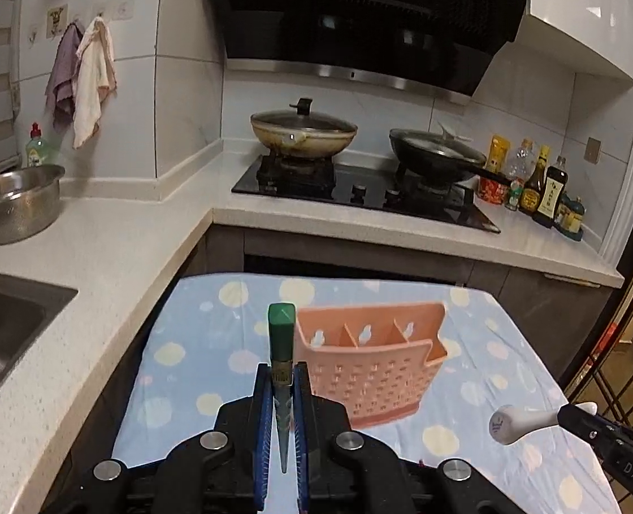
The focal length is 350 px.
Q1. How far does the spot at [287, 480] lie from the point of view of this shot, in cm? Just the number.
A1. 31.6

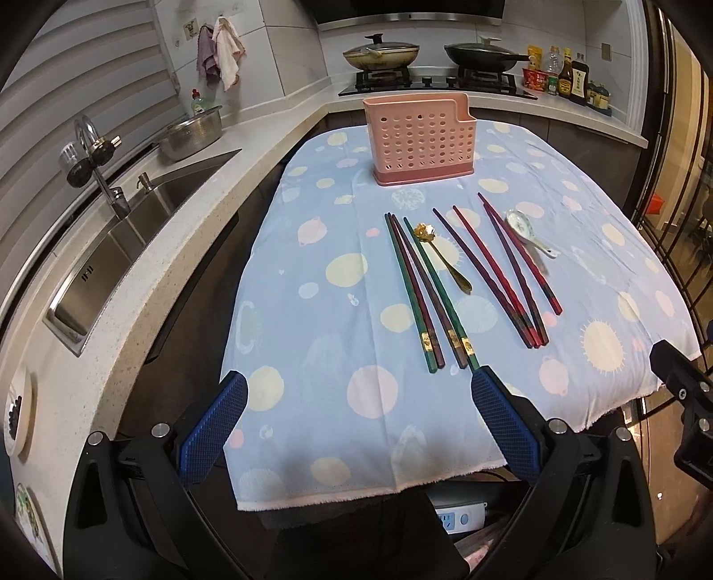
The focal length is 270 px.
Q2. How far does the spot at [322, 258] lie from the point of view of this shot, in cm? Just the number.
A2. 35.0

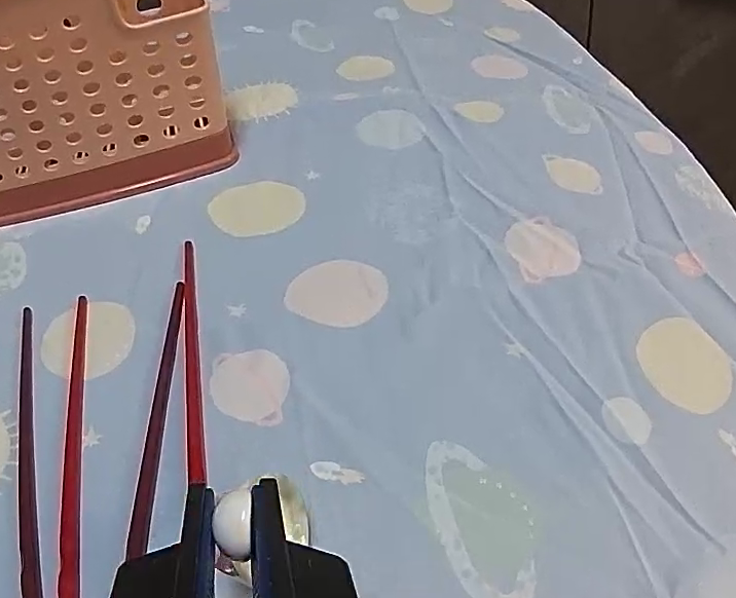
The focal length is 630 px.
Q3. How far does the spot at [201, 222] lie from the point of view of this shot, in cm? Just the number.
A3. 34.6

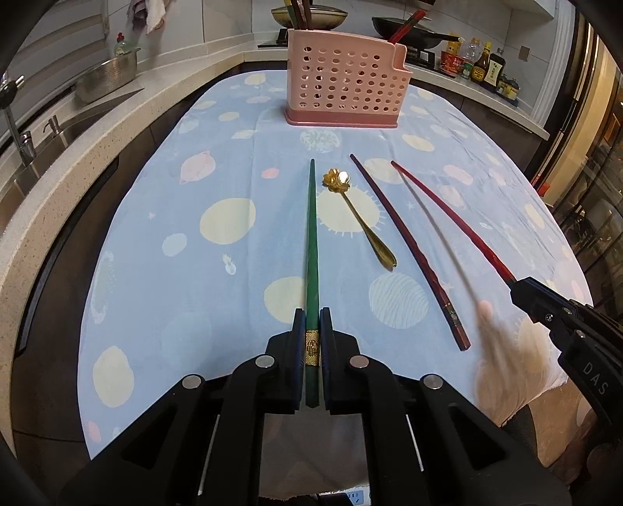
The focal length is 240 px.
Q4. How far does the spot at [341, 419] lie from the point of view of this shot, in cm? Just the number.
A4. 11.8

